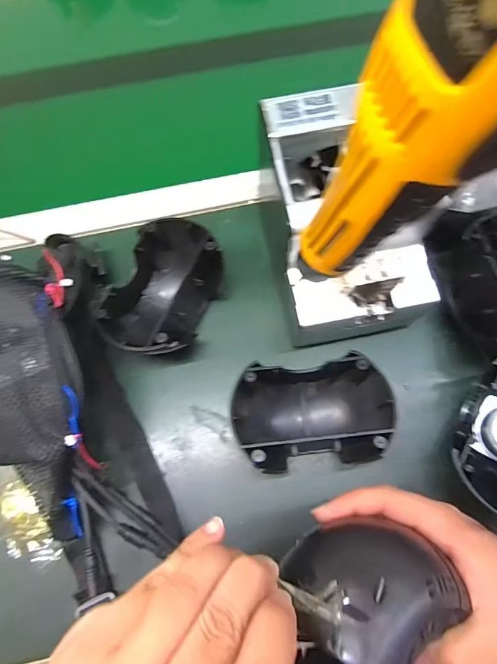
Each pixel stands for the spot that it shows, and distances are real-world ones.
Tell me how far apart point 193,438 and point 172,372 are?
0.224 ft

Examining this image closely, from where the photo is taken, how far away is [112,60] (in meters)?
0.745

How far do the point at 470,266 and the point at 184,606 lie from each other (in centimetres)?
35.9

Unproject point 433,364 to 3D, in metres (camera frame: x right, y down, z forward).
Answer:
(0.186, 0.032, 0.406)

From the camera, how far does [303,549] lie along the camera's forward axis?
265mm

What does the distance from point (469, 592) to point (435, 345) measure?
234 millimetres

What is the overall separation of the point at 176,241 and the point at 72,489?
9.48 inches

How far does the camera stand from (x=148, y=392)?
408 mm

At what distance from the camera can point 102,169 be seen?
2.879ft

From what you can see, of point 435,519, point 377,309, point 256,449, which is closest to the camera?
point 435,519

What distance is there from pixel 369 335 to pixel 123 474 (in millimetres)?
280

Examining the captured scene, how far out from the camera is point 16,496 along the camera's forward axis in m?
0.375

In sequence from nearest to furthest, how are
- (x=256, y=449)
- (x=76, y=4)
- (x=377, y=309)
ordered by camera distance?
1. (x=256, y=449)
2. (x=377, y=309)
3. (x=76, y=4)

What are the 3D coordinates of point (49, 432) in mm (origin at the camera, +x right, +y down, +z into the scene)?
(-150, 76, 311)

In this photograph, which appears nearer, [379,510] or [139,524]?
[379,510]

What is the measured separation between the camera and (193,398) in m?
0.407

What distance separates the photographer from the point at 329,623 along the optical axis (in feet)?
0.652

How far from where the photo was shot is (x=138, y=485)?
15.30 inches

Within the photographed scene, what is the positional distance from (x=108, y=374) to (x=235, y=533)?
0.631ft

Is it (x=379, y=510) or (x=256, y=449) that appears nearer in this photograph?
(x=379, y=510)

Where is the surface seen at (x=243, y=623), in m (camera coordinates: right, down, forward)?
(-0.002, 0.116, 0.165)

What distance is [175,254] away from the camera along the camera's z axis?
0.420 meters

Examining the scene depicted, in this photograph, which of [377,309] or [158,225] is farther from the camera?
[158,225]
